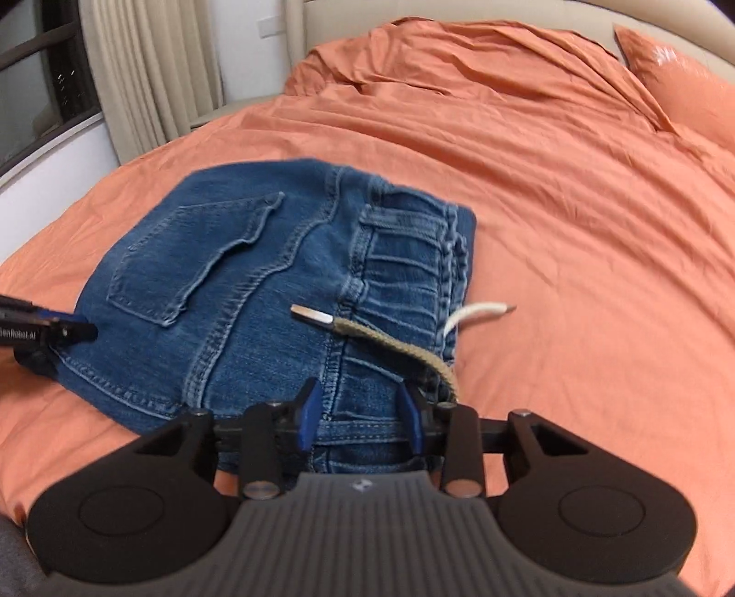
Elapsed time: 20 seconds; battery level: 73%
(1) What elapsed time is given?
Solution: 20 seconds
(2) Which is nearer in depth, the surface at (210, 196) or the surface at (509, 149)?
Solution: surface at (210, 196)
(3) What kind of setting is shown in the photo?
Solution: A bedroom, on a bed
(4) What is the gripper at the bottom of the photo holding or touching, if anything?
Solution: Its blue-tipped jaws are at the edge of a folded denim garment.
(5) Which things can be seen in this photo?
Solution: A folded denim garment with a drawstring, an orange bedsheet, an orange pillow, a curtain, a window and black robot grippers are in view.
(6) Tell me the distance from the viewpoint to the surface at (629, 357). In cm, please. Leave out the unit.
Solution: 14.8
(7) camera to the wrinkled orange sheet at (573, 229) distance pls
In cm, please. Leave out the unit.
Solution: 23.6
